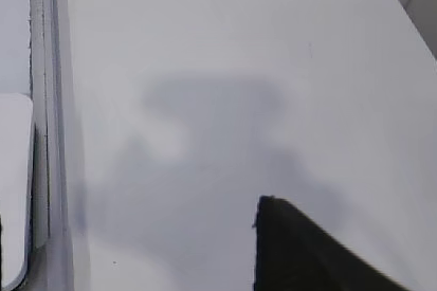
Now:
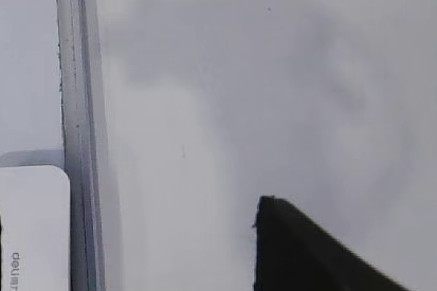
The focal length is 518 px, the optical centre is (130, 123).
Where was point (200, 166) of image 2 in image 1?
[163, 108]
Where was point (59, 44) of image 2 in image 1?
[30, 14]
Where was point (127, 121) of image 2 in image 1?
[93, 73]
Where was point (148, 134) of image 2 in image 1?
[113, 83]
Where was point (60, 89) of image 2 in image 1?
[29, 46]
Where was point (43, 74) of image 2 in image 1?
[14, 36]
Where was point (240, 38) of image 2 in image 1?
[198, 10]
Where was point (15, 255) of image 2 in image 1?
out of view
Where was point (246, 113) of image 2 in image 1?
[205, 66]
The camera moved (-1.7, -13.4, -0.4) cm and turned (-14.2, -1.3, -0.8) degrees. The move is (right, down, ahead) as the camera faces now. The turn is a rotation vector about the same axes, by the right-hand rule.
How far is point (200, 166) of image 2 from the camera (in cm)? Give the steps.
Same point in image 1: (163, 108)
Lens distortion: small
With the camera's turn undone = (163, 108) rotated by (14.2, 1.3, 0.8) degrees = (178, -24)
Parallax in y = -24 - 166 = -190 px
Pixels from centre = -24 - 123 = -147 px
Depth = (focal length × move down - pixels from centre × move ahead) / parallax = (518 × (-13.4) - (-147) × (-0.4)) / (-190) = (-6941.2 - 58.8) / (-190) = -7000 / (-190) = 36.8 cm
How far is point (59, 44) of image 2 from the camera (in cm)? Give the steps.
Same point in image 1: (30, 14)
Lens distortion: small
With the camera's turn undone = (30, 14) rotated by (14.2, 1.3, 0.8) degrees = (36, -131)
Parallax in y = -131 - 44 = -175 px
Pixels from centre = -131 - 123 = -254 px
Depth = (focal length × move down - pixels from centre × move ahead) / parallax = (518 × (-13.4) - (-254) × (-0.4)) / (-175) = (-6941.2 - 101.6) / (-175) = -7042.8 / (-175) = 40.2 cm
